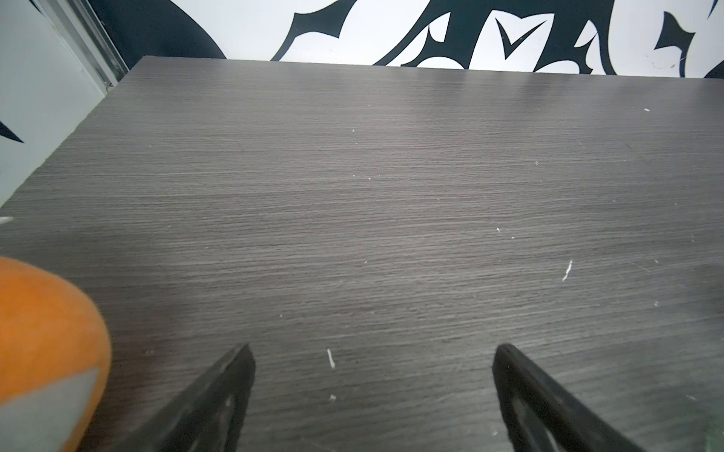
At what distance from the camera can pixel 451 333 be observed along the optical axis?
15.9cm

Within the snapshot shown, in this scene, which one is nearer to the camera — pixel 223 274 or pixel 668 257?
pixel 223 274

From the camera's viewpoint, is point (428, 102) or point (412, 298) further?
point (428, 102)

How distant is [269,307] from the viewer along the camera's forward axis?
158 millimetres

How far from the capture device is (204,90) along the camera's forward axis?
311 millimetres

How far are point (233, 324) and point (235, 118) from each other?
21.8 centimetres

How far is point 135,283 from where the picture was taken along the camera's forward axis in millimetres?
160

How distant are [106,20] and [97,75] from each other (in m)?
0.068

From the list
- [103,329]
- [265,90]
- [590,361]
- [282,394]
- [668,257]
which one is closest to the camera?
[103,329]

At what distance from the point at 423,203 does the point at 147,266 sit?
20.7 centimetres

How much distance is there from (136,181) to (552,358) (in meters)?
0.331

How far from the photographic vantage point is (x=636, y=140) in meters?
0.322

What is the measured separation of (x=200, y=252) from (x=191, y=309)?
4.0 centimetres

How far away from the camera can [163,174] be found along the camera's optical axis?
22.0 centimetres

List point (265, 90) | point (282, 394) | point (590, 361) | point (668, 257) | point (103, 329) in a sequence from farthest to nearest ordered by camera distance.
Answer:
1. point (265, 90)
2. point (668, 257)
3. point (590, 361)
4. point (282, 394)
5. point (103, 329)

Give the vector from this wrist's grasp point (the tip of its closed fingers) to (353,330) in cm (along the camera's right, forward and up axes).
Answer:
(-1.0, 5.9, -1.5)

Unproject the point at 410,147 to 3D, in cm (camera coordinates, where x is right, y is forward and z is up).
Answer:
(4.4, 27.4, 7.0)

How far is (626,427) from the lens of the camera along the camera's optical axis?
13.7 centimetres

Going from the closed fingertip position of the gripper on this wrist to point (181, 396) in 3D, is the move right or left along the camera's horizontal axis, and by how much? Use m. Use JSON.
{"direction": "left", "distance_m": 0.051}

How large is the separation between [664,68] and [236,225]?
750 millimetres

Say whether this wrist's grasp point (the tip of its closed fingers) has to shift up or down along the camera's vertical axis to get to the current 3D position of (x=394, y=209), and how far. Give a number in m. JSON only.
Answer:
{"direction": "up", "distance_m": 0.056}

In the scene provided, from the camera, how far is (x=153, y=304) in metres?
0.154

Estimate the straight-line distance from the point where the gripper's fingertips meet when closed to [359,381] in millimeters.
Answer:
56

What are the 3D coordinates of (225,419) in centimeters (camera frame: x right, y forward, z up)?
(-4.7, 8.3, -6.2)

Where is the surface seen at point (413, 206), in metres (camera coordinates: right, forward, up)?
(0.038, 0.220, 0.008)

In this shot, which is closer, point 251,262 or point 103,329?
point 103,329

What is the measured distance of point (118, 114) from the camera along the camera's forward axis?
0.266m
